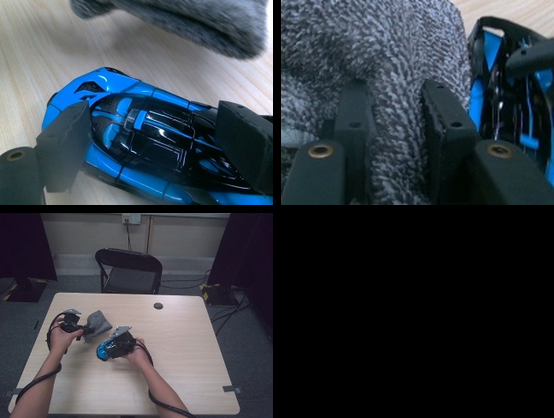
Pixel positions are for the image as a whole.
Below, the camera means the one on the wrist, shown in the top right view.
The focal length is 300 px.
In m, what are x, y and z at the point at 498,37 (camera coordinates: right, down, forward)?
(0.052, -0.043, 0.207)

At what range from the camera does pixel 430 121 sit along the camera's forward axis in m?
0.078

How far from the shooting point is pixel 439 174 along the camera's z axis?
0.242ft

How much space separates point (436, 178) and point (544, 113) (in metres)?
0.135

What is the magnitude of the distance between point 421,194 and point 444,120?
0.069 feet

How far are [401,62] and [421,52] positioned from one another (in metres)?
0.014

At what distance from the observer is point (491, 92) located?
18.5 centimetres

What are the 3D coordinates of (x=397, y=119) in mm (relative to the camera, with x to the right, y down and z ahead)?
(-6, 4, 78)

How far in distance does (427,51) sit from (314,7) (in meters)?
0.037

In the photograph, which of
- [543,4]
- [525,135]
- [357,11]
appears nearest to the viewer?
[357,11]

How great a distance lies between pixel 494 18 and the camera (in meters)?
0.206

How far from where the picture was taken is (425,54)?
3.68 inches

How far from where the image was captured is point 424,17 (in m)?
0.099

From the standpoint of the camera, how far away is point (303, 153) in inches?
2.37

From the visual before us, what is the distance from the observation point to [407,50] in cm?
8.4

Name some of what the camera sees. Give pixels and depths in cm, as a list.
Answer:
- grey cloth [349,44]: 7.6 cm

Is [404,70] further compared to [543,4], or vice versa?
[543,4]

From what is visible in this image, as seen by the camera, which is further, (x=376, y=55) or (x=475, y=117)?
(x=475, y=117)
